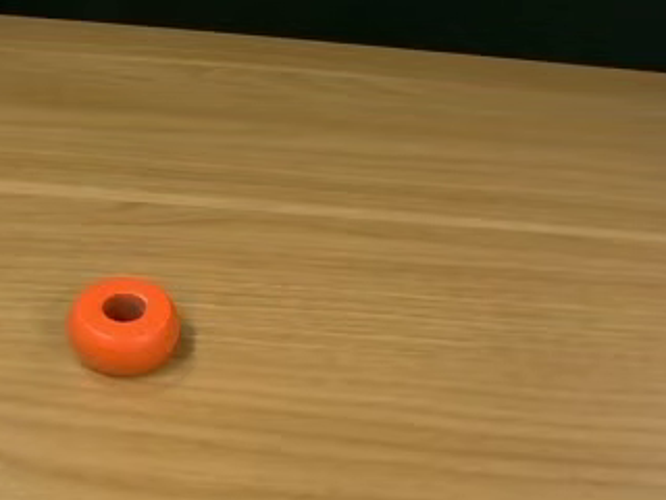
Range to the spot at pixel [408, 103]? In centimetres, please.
55.4 centimetres

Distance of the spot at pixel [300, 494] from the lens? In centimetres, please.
27.8 centimetres

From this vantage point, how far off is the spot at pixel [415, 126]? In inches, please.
20.7 inches

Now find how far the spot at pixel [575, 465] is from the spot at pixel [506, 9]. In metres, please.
0.494 metres

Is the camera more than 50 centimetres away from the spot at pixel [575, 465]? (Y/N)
N

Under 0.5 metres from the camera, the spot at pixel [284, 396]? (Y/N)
Y

